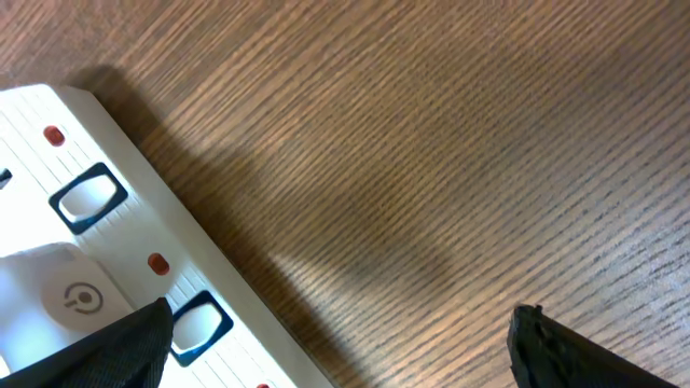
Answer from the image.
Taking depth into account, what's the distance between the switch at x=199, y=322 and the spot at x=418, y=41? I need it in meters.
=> 0.114 m
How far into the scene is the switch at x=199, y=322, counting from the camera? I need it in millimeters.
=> 111 mm
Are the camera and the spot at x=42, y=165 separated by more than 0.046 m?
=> yes
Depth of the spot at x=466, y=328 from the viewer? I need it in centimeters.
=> 11.9 cm
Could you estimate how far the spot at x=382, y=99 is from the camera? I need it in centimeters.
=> 11.6 cm
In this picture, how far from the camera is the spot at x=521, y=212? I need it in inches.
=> 4.4 in
